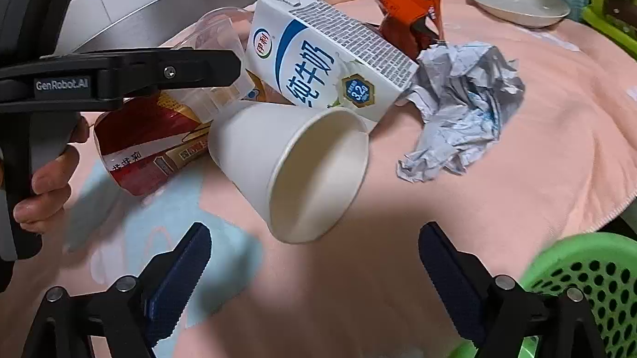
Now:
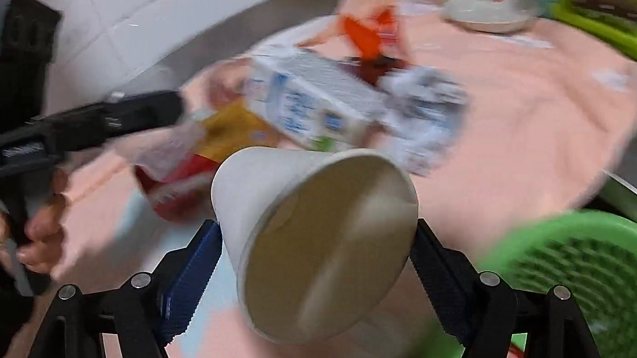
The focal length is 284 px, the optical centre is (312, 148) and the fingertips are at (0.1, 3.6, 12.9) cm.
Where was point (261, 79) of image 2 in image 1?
[269, 28]
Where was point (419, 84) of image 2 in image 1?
[475, 63]
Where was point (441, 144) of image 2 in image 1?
[485, 139]
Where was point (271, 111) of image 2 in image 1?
[278, 70]
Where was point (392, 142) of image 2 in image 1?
[423, 128]
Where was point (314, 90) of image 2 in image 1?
[338, 47]
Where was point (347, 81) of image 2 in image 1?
[377, 44]
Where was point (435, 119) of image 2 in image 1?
[480, 108]
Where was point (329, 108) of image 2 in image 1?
[356, 72]
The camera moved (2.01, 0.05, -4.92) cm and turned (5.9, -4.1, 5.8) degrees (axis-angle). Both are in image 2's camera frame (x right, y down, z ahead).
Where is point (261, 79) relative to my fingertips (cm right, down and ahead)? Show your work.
Match in image 1: (269, 28)
Lens distortion: too large to triangulate
Depth ≈ 22.9 cm
Right of the camera ≈ -4.2 cm
Down from the camera ≈ -5.8 cm
Offset = (right, down, depth) - fingertips = (-4.2, -5.8, 22.9) - (0.1, 3.6, 12.9) = (-4.3, -9.4, 10.0) cm
Would the fingertips close on that exact spot? no
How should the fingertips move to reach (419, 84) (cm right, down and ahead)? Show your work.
Match in image 1: (475, 63)
Lens distortion: too large to triangulate
Depth ≈ 17.7 cm
Right of the camera ≈ 7.2 cm
Down from the camera ≈ -4.3 cm
Offset = (right, down, depth) - fingertips = (7.2, -4.3, 17.7) - (0.1, 3.6, 12.9) = (7.1, -7.9, 4.8) cm
Would the fingertips close on that exact spot? no
